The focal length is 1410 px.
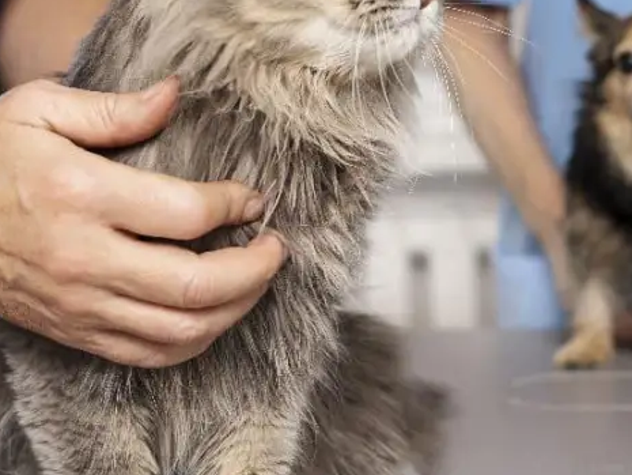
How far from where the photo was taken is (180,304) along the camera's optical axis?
844 millimetres

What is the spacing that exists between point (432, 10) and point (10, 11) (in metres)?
0.63

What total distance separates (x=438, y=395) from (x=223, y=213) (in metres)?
0.51

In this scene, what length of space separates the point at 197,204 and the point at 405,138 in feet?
0.59

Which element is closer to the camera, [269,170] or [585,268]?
[269,170]

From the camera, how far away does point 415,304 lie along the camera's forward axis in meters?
2.59

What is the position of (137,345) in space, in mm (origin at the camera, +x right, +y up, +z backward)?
(-107, -65, -879)

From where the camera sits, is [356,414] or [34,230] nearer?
[34,230]

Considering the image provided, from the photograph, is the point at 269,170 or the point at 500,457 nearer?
the point at 269,170

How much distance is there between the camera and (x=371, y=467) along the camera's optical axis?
1.07m

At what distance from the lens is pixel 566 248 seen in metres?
1.74

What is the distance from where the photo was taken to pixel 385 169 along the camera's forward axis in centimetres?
93

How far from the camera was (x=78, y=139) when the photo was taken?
0.86 meters

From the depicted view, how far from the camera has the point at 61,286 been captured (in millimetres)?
860

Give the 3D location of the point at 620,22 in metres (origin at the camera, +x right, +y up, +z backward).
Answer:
(0.36, 0.25, -1.63)

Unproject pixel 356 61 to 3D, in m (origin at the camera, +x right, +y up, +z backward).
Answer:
(0.03, 0.11, -0.88)

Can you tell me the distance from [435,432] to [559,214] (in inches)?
23.6

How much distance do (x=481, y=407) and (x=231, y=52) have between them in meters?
0.66

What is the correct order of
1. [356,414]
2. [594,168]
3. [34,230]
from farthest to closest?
[594,168], [356,414], [34,230]

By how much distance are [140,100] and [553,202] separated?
0.99 meters

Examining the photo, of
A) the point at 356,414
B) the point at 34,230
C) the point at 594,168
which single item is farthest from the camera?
the point at 594,168

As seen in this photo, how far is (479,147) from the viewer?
1.79 m

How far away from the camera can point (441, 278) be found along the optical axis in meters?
2.54
